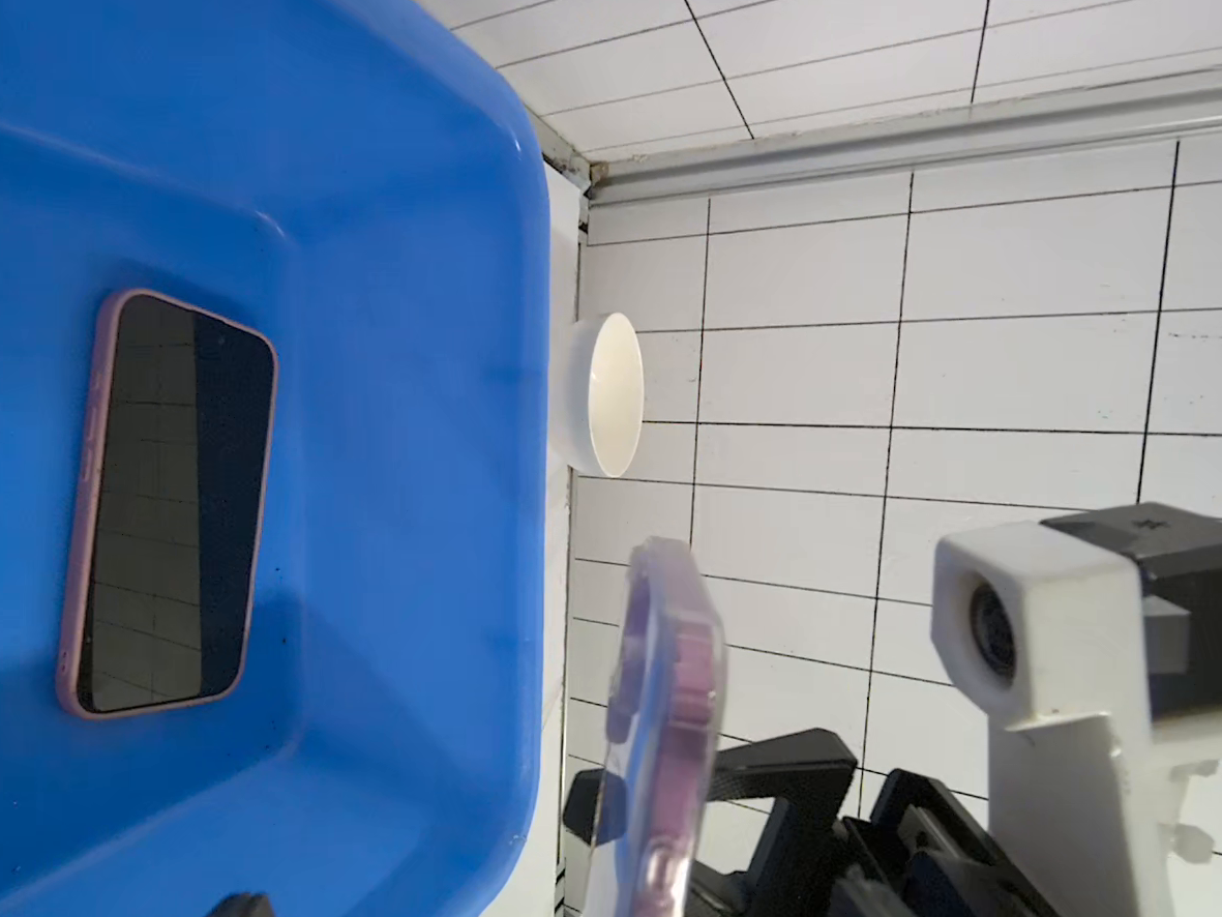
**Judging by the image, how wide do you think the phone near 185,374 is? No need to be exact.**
8 centimeters

